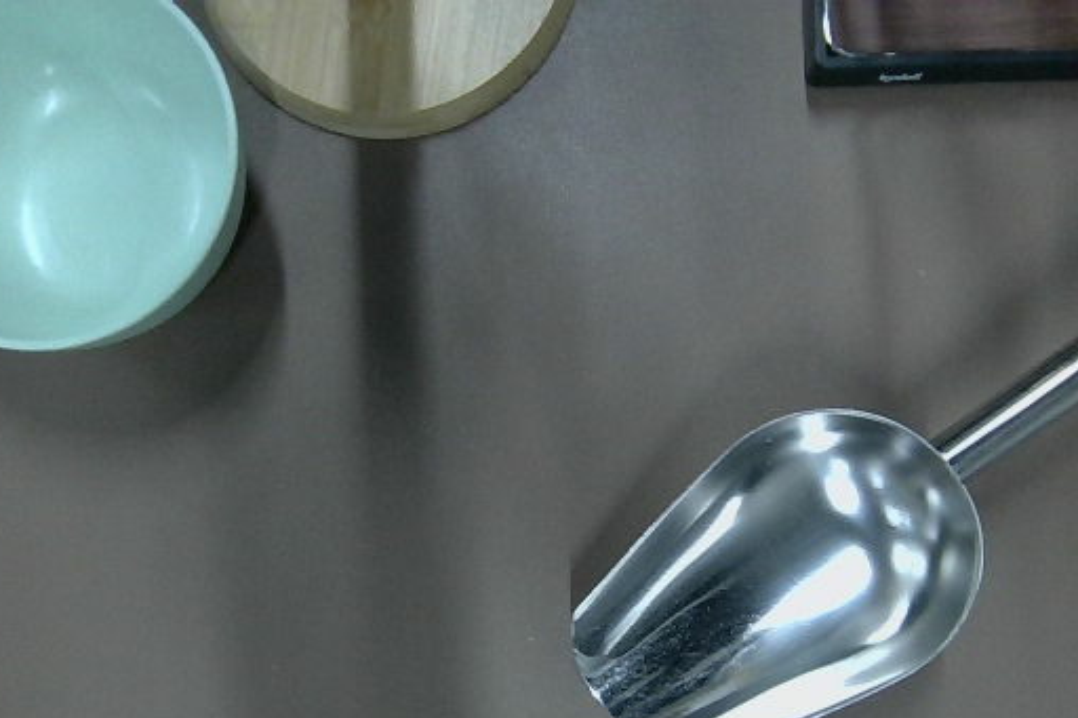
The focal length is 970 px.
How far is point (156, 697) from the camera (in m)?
0.37
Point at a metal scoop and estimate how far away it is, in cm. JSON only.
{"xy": [809, 573], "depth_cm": 34.6}
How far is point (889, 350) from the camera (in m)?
0.37
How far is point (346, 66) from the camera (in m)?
0.37
